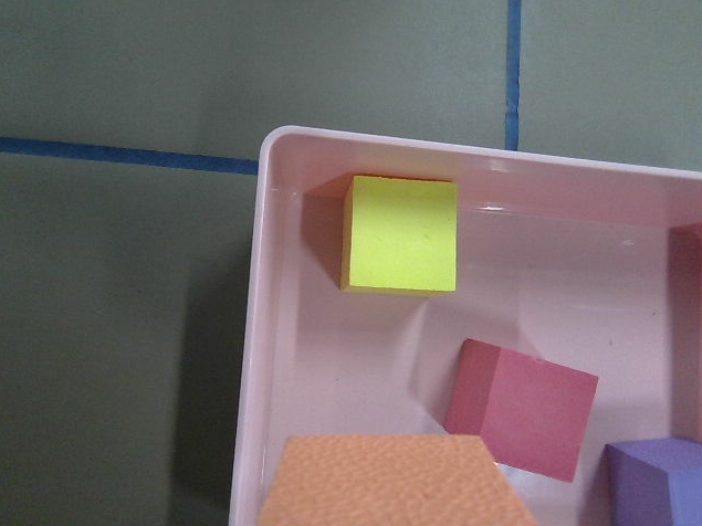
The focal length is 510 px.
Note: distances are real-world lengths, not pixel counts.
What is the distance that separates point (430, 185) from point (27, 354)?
0.273 metres

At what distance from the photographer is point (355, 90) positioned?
14.25 inches

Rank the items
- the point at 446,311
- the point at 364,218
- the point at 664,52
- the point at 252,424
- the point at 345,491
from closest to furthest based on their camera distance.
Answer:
the point at 345,491, the point at 252,424, the point at 364,218, the point at 446,311, the point at 664,52

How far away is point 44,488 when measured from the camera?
1.046ft

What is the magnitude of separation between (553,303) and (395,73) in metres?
0.198

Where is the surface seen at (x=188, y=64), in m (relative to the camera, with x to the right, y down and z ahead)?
(-0.110, -0.135, 0.350)

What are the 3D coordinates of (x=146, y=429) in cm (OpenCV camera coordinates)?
(-13.1, 10.7, 32.8)

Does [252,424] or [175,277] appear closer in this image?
[252,424]

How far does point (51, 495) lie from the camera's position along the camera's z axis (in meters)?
0.319

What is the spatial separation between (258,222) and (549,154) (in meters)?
0.237

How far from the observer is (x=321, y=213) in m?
0.350

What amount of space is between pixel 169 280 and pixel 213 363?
0.202 feet

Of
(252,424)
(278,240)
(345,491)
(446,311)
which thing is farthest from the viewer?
(446,311)

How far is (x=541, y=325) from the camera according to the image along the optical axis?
361 millimetres

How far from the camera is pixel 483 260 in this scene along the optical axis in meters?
0.360

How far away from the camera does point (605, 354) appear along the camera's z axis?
0.365 m

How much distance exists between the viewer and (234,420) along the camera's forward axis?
335mm

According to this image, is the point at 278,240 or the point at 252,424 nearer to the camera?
the point at 252,424

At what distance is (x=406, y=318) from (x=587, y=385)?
0.385ft

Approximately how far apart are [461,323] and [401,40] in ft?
0.674

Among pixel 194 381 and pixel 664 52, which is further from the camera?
pixel 664 52

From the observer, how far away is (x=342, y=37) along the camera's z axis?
36.4cm

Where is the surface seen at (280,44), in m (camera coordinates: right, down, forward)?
(-0.049, -0.152, 0.358)
